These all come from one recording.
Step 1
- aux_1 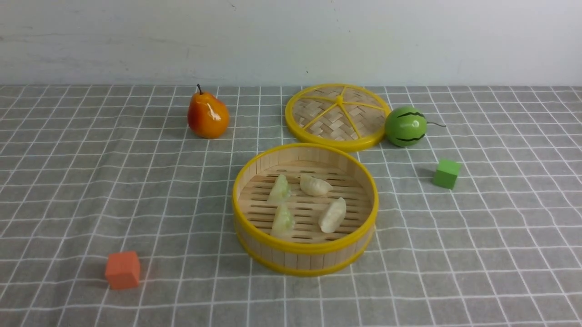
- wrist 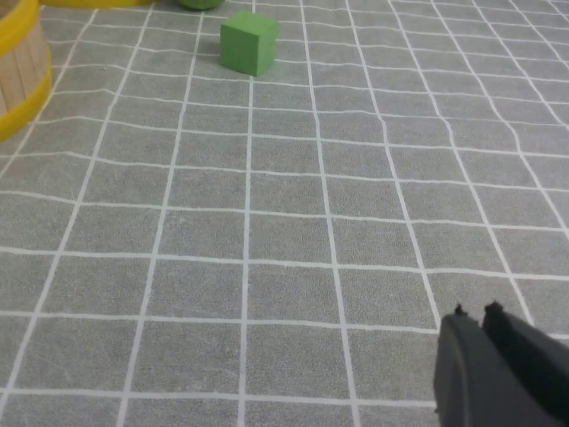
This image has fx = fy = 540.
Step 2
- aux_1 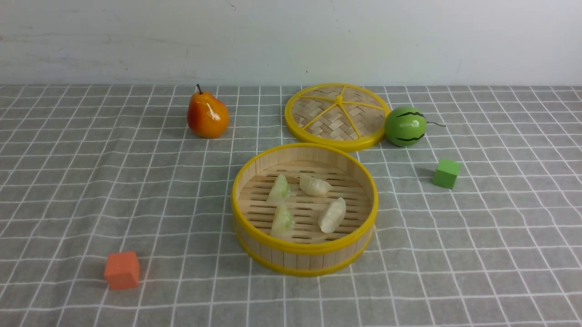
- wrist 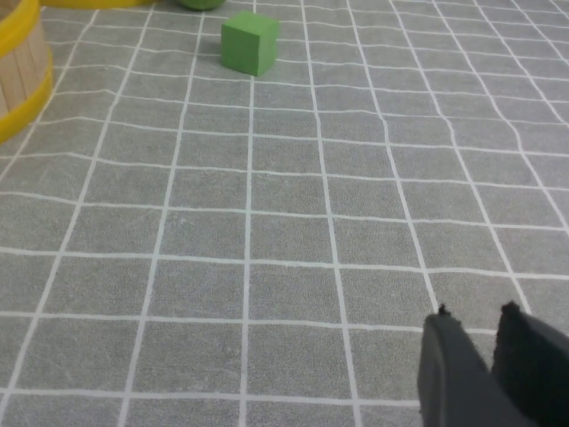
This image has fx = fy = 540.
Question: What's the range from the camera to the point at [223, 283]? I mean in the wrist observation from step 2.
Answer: 271 mm

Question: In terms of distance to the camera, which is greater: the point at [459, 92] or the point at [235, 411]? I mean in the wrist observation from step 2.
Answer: the point at [459, 92]

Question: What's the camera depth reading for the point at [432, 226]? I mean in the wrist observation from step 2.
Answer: 319 mm

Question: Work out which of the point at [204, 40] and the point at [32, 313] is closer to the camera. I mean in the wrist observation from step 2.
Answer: the point at [32, 313]

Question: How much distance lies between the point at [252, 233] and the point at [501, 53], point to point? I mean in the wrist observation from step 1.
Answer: 349 mm

